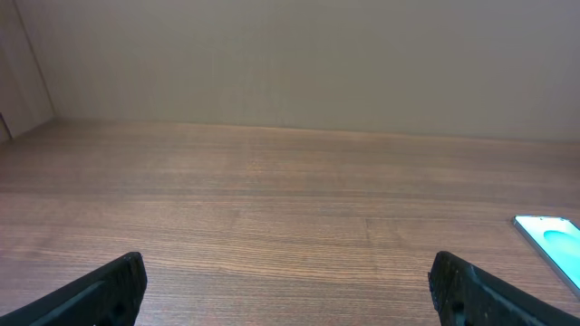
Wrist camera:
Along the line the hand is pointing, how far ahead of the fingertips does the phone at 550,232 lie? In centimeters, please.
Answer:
21.7 cm
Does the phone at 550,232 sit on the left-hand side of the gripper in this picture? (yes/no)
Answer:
No
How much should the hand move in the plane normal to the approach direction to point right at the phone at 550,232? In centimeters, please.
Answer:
32.2 cm right; 16.2 cm down
